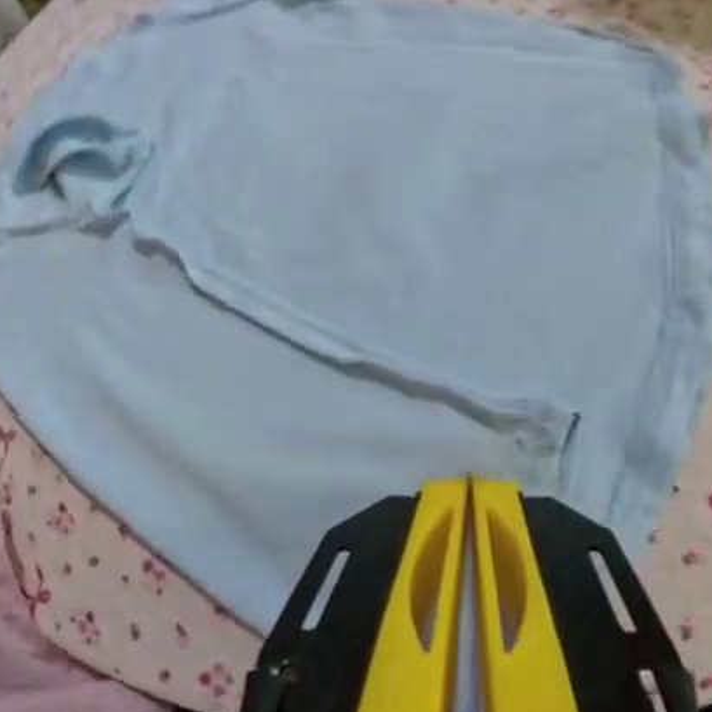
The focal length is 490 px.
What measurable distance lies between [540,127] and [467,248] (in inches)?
3.55

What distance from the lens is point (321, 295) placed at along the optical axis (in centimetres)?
22.3

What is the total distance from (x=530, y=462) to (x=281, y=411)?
10.4 centimetres

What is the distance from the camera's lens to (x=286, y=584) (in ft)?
0.582

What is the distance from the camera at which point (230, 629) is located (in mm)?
176

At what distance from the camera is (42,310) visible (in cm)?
28.7

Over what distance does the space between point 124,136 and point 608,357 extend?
13.95 inches

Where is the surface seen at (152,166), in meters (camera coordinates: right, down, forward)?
(-0.133, -0.126, 0.305)

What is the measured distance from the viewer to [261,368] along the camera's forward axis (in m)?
0.216

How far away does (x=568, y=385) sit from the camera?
0.176m

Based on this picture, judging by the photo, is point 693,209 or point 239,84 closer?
point 693,209

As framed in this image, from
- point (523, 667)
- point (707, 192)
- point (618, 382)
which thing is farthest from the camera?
point (707, 192)

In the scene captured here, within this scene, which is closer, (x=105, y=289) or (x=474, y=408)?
(x=474, y=408)

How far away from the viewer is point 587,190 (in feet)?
0.697

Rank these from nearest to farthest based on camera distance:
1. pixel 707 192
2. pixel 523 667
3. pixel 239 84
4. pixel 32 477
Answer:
pixel 523 667, pixel 707 192, pixel 32 477, pixel 239 84

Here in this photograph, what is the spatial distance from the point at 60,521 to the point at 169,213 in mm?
175

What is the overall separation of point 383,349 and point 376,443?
0.040 meters

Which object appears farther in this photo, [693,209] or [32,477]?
[32,477]

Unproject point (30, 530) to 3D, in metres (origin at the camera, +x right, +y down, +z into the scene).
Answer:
(-0.183, 0.081, 0.229)

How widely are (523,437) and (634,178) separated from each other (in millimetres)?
146

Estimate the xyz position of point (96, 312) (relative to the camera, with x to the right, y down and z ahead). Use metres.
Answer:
(-0.147, -0.030, 0.266)

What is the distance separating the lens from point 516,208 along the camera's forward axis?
217mm

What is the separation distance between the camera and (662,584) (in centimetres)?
13.9
